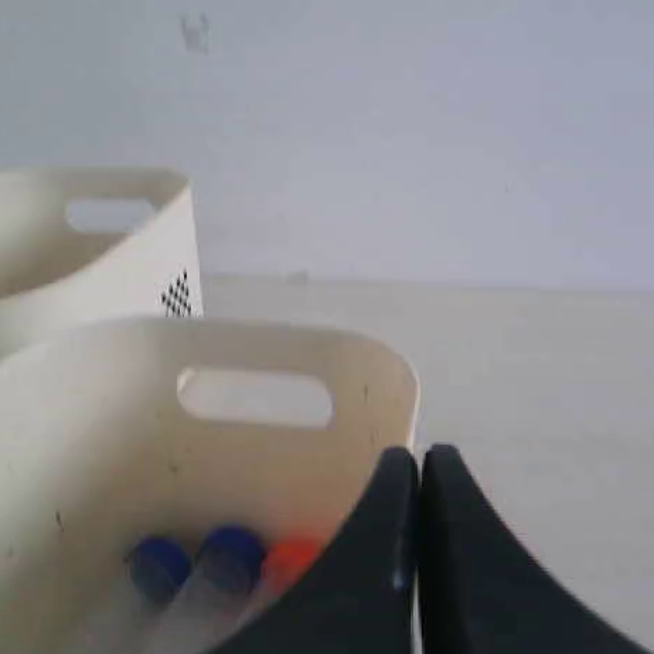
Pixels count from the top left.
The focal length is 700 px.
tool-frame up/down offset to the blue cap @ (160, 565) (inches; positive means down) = 7.0
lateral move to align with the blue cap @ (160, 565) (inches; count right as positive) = -5.2
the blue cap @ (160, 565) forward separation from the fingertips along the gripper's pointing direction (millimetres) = 194
